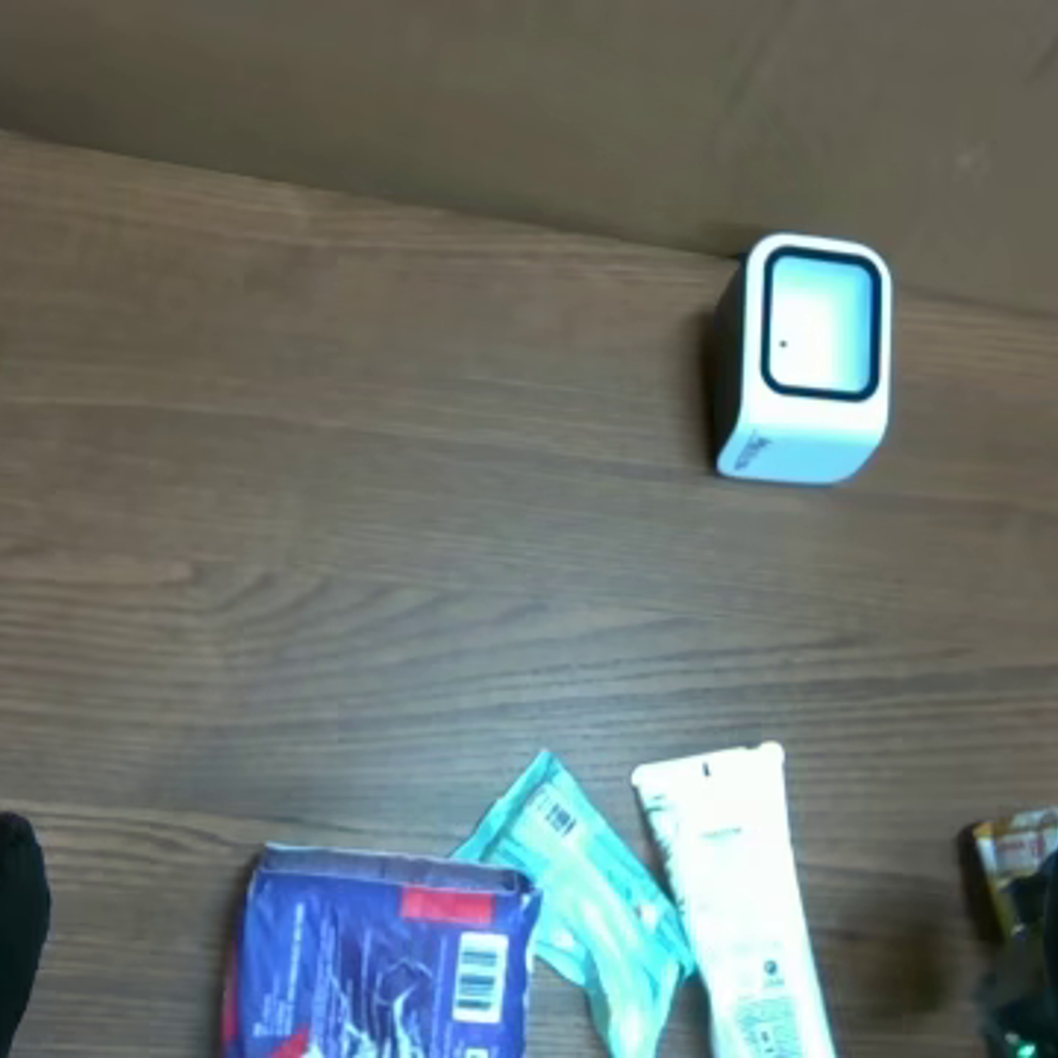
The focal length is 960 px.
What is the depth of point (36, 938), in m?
0.095
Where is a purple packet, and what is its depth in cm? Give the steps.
Location: (380, 971)
Edge pixels: (236, 950), (527, 968)
Apparent span = sqrt((527 - 236)**2 + (968 - 950)**2) = 292 px
Actual span ~ 11.6 cm
Distance from the camera = focal length * actual span / apparent span = 960 * 11.6 / 292 = 38.1 cm
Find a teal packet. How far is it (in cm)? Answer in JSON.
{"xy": [615, 941], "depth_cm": 43.3}
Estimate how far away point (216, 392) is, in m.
0.529
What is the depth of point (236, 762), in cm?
45.8
